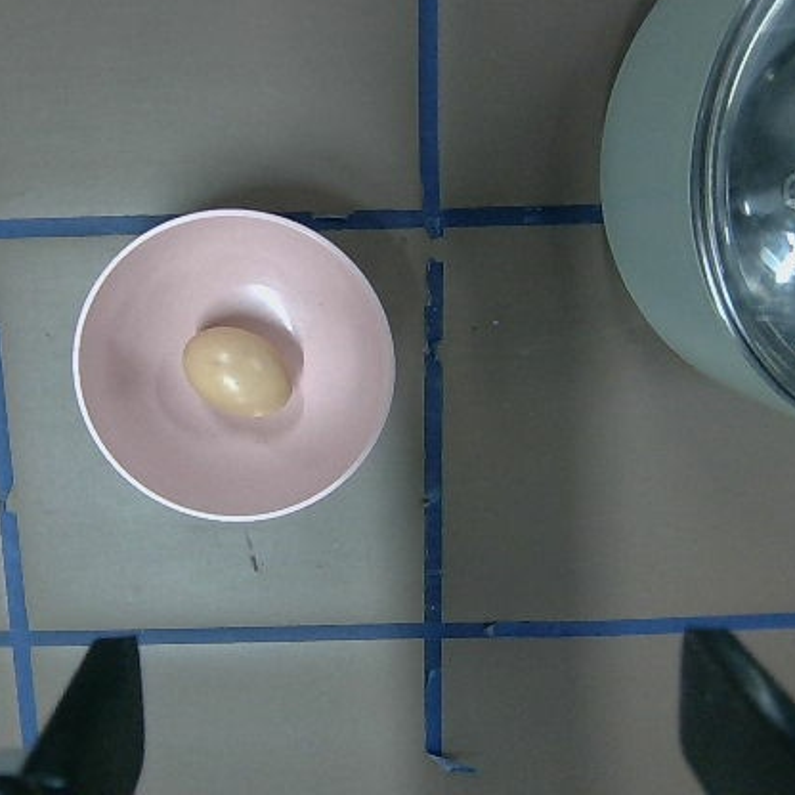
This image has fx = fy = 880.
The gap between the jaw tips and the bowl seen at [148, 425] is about 308 mm.
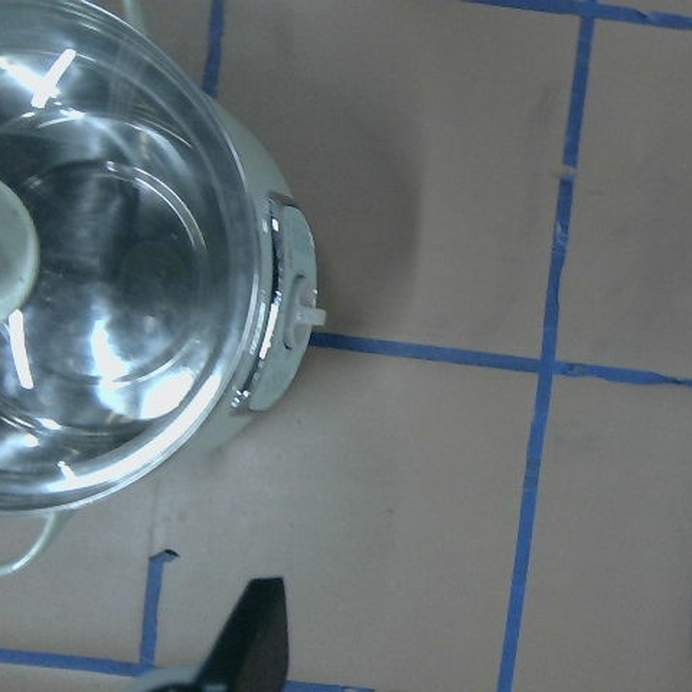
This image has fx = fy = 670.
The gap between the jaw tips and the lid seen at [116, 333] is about 321 mm.
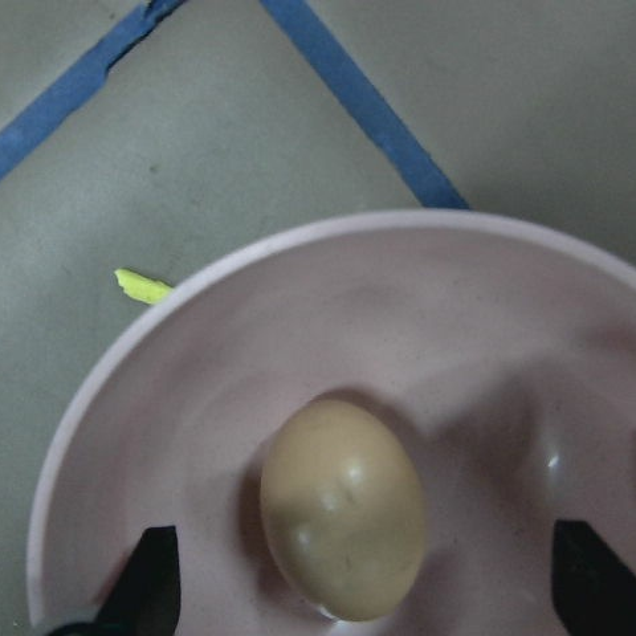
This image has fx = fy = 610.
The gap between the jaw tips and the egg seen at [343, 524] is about 13 mm.
